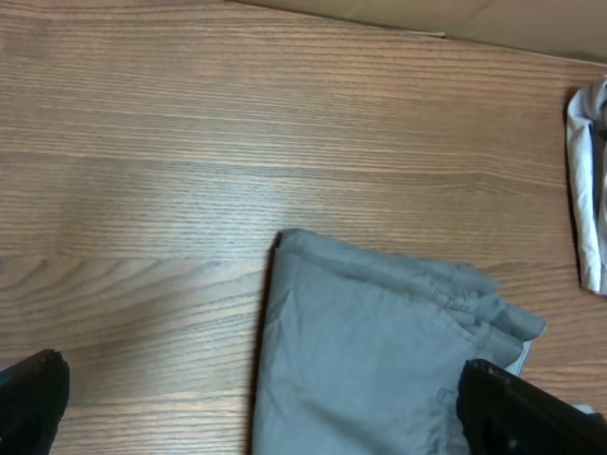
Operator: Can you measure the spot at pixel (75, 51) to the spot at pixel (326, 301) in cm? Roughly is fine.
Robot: Approximately 33 cm.
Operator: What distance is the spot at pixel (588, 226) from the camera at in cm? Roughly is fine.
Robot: Approximately 53 cm.
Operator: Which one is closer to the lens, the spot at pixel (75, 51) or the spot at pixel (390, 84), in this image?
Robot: The spot at pixel (75, 51).
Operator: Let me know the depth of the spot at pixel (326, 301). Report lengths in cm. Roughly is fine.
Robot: Approximately 41 cm.
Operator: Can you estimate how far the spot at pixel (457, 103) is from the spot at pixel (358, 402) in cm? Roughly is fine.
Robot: Approximately 35 cm.
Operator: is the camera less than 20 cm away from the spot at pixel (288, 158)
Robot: No.
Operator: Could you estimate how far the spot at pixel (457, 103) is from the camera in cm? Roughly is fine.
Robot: Approximately 49 cm.
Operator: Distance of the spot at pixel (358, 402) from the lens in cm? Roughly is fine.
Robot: Approximately 41 cm.
